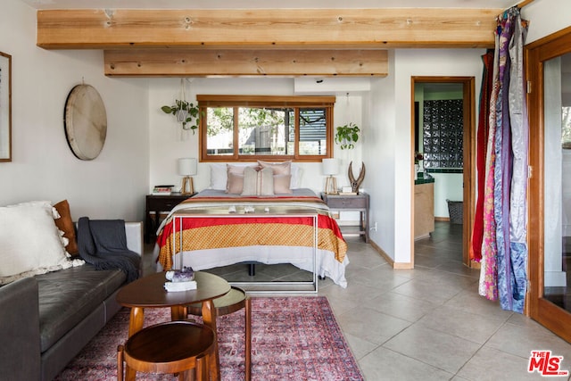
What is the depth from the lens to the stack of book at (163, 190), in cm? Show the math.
Edge pixels: (152, 189), (173, 190)
Real size across the view ~ 30.4 cm
Size in pixels = sqrt((173 - 152)**2 + (190 - 189)**2) = 21 px
Focal length ~ 390 px
Depth = focal length * real size / size in pixels = 390 * 30.4 / 21 = 564.6 cm
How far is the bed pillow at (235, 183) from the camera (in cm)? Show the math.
Edge pixels: (235, 173), (235, 194)
Real size across the view ~ 28.8 cm
Size in pixels = 194 - 173 = 21 px
Depth = focal length * real size / size in pixels = 390 * 28.8 / 21 = 534.9 cm
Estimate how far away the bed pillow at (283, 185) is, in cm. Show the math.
Edge pixels: (282, 174), (282, 194)
Real size across the view ~ 27.5 cm
Size in pixels = 194 - 174 = 20 px
Depth = focal length * real size / size in pixels = 390 * 27.5 / 20 = 536.2 cm
